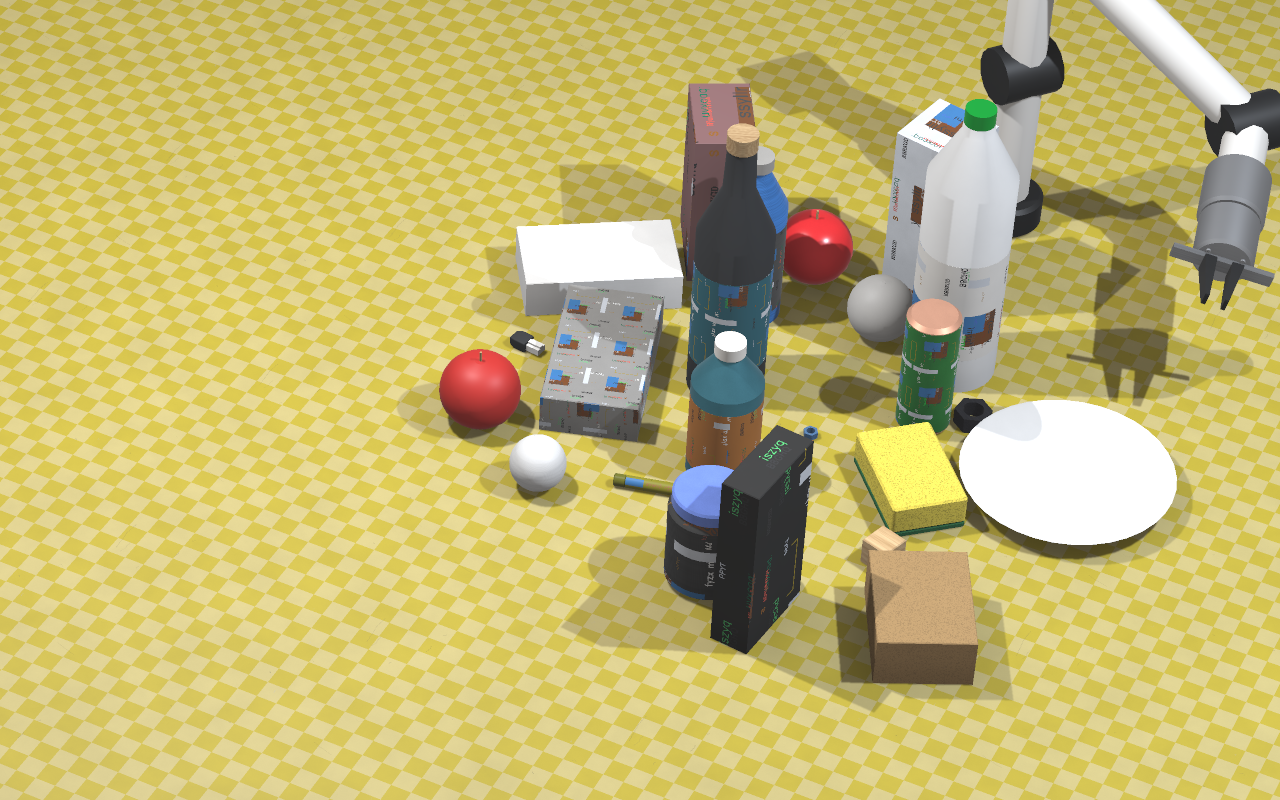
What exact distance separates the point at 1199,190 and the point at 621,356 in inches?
27.48

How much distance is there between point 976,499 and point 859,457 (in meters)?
0.122

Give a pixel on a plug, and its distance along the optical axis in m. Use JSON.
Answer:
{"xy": [526, 343], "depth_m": 3.796}

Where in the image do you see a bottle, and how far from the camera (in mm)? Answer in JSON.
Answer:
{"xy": [724, 405], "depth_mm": 3590}

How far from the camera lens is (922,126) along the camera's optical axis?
3.775 metres

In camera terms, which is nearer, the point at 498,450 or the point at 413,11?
the point at 498,450

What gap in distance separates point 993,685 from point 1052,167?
780mm

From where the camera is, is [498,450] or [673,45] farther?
[673,45]

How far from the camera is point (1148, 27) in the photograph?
147.75 inches

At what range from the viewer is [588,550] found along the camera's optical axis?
358.9cm

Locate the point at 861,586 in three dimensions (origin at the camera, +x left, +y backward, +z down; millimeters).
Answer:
(-204, -3568, 171)

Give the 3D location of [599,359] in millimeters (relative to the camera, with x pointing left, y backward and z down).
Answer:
(39, -3733, -39)

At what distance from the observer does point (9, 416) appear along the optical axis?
369.7 cm

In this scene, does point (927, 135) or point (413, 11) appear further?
point (413, 11)

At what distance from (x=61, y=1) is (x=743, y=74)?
0.746 m

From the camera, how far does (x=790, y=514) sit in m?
3.453

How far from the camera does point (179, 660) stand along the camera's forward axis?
3.458m

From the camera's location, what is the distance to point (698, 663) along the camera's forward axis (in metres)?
3.483

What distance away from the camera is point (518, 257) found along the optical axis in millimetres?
3881
